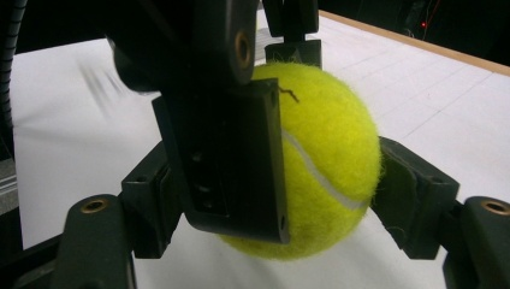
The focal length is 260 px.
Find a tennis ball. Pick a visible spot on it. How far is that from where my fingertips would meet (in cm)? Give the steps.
Where the fingertips would meet: at (275, 159), depth: about 11.2 cm
Tennis ball: at (332, 151), depth: about 6.4 cm
Forward = object depth - fingertip depth = 6.4 - 11.2 = -4.8 cm
Right of the fingertips: about 1.0 cm
Down from the fingertips: about -0.5 cm
Straight-line distance = sqrt(forward^2 + right^2 + down^2) = sqrt((-4.8)^2 + 1.0^2 + (-0.5)^2) = 4.9 cm
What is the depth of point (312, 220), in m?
0.07
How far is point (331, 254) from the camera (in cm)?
14.9
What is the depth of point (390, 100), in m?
0.28
